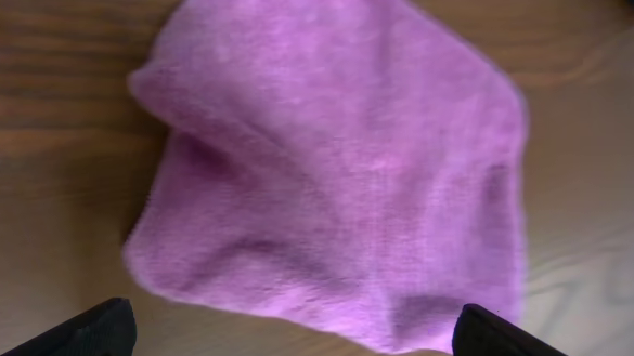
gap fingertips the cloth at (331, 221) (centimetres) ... 12.5
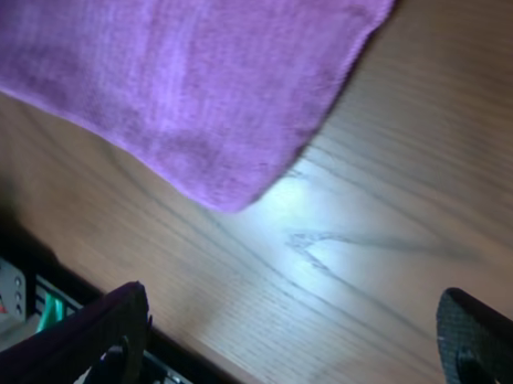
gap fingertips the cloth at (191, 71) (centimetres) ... 19.8
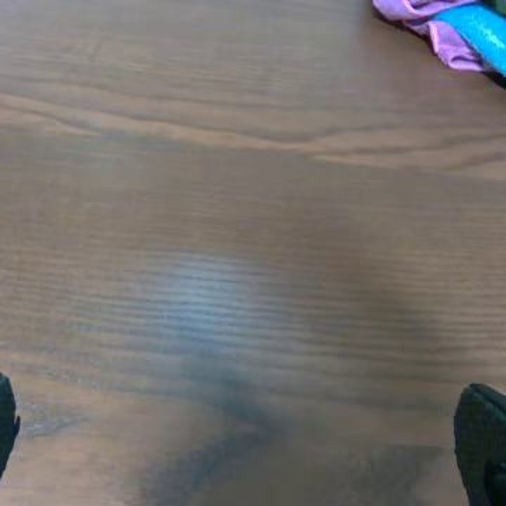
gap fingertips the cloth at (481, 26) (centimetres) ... 41.1
